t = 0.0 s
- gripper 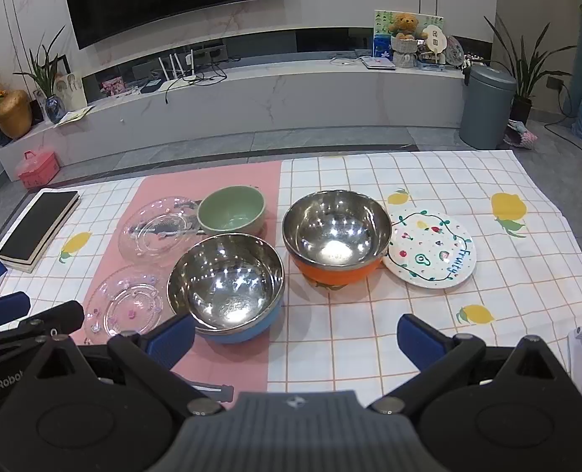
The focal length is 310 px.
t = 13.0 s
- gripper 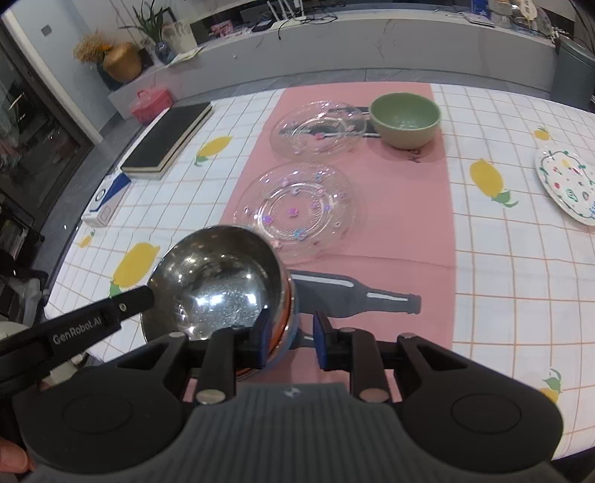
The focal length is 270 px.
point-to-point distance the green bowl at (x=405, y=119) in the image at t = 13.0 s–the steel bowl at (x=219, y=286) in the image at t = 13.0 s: 34.2 centimetres
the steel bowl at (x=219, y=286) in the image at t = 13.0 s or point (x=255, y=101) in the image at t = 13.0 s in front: The steel bowl at (x=219, y=286) in the image at t = 13.0 s
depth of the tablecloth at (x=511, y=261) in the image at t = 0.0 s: 38.3 centimetres
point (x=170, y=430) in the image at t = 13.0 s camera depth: 4.3 centimetres
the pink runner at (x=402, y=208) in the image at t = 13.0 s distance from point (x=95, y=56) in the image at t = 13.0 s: 251.8 centimetres
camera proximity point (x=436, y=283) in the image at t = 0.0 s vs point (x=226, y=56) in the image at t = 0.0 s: Point (x=436, y=283) in the image at t = 0.0 s
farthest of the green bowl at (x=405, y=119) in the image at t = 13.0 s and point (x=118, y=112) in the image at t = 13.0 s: Point (x=118, y=112) in the image at t = 13.0 s
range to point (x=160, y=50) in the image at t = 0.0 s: 146.1 centimetres
